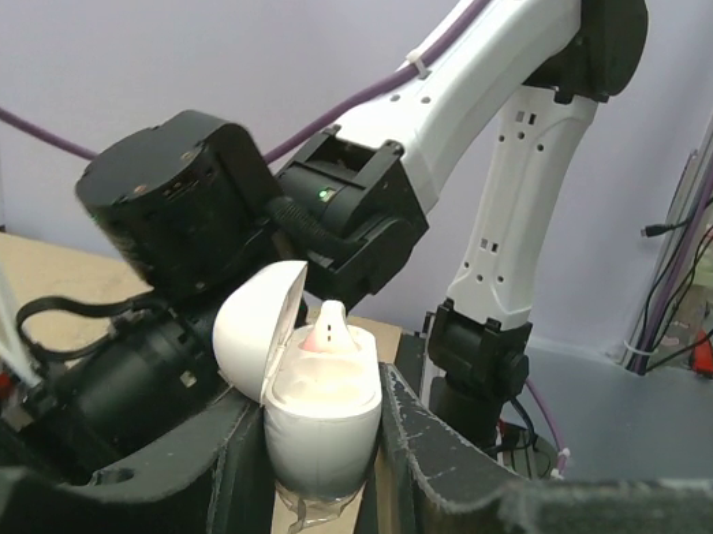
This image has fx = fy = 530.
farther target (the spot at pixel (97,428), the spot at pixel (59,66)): spot at pixel (59,66)
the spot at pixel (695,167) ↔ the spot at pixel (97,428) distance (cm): 73
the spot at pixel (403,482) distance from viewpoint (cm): 7
